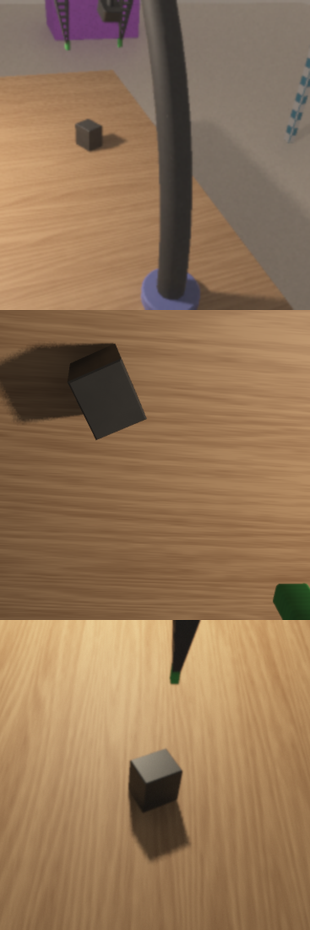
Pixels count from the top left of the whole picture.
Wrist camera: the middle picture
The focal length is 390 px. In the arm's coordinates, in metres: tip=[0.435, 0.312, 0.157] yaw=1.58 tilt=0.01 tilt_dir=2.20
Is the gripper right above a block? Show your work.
Block: at (105, 392)
Spot straight below the gripper: (86, 393)
Error right in the picture ≈ 0.014 m
Error up in the picture ≈ 0.001 m
Picture right, in the arm's axes = (cos(yaw), sin(yaw)) = (cos(1.58), sin(1.58)) = (-0.009, 1.000)
Picture up, in the arm's axes = (-sin(yaw), cos(yaw)) = (-1.000, -0.009)
Move = error right × picture right + error up × picture up = 0.014 × (-0.009, 1.000) + 0.001 × (-1.000, -0.009) = (-0.001, 0.014) m
New position = tip + move = (0.435, 0.312) + (-0.001, 0.014) = (0.434, 0.326) m
Length of the move = √((-0.001)² + 0.014²) = 0.014 m
Lined up (within 0.02 m)? 0.014 < 0.02, so yes
